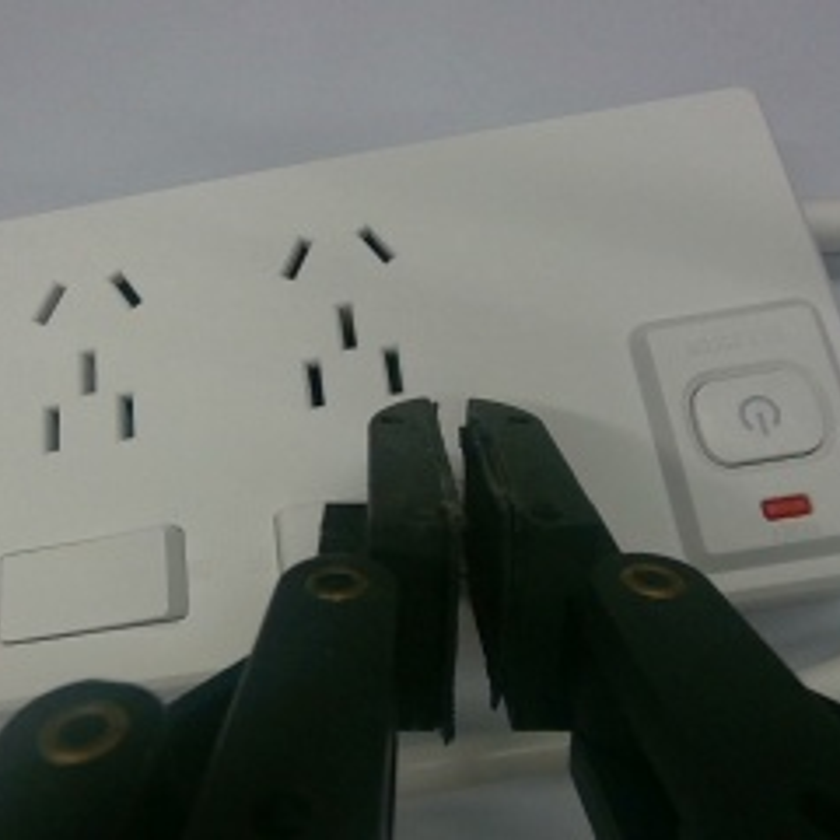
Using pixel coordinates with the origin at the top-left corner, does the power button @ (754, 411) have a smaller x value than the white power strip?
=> No.
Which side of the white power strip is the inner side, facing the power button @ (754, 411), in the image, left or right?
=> Right.
